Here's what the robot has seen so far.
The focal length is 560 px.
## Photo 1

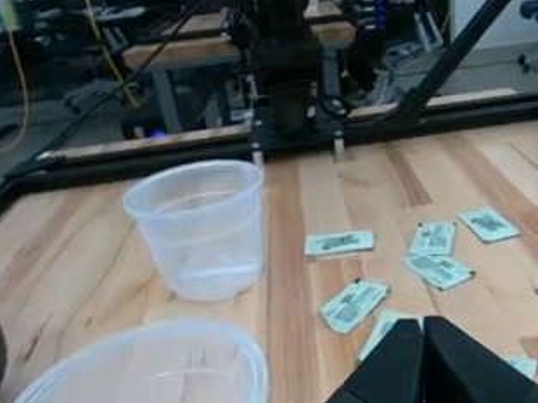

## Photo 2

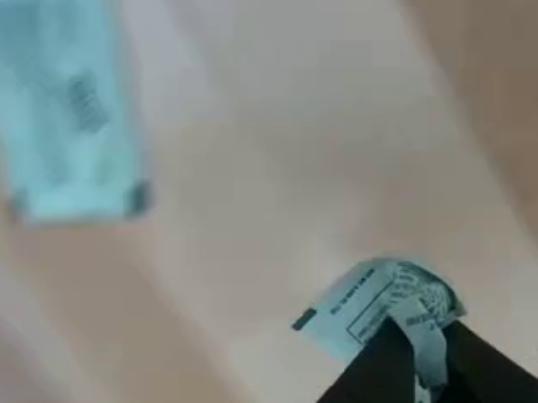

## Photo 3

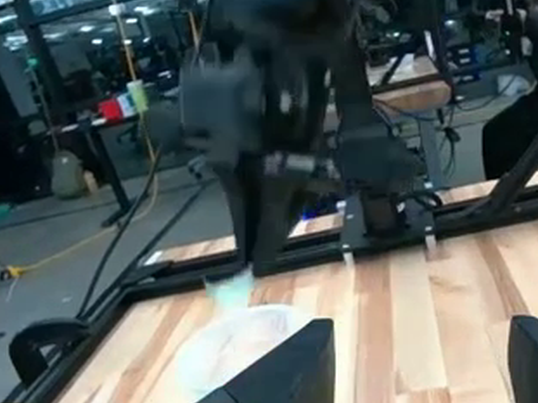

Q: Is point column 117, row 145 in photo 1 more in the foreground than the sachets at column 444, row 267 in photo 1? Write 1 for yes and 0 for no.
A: 0
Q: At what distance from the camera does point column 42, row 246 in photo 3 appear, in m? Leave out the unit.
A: 4.297
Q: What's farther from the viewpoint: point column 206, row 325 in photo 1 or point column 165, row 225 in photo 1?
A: point column 165, row 225 in photo 1
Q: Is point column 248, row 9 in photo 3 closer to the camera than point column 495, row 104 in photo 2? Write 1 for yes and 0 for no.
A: 0
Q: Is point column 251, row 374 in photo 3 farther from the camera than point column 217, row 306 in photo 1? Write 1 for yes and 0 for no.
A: 0
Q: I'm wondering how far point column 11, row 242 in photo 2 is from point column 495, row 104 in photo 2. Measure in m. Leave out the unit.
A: 0.128
